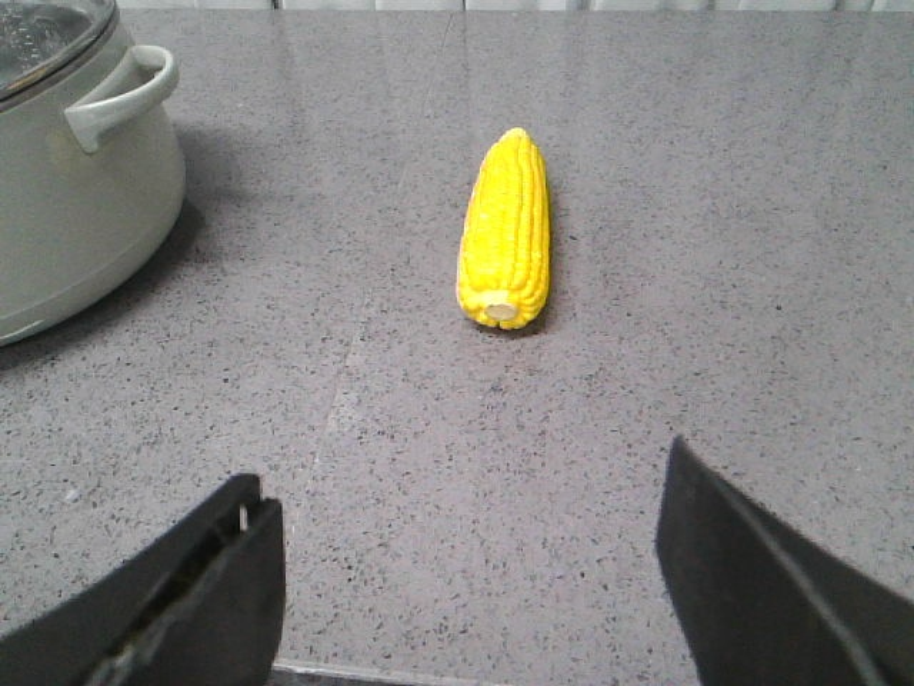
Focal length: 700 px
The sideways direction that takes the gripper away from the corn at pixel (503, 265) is left.
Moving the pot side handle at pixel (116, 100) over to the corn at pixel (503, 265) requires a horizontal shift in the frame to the right.
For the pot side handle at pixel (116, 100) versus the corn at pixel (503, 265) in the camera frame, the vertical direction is up.
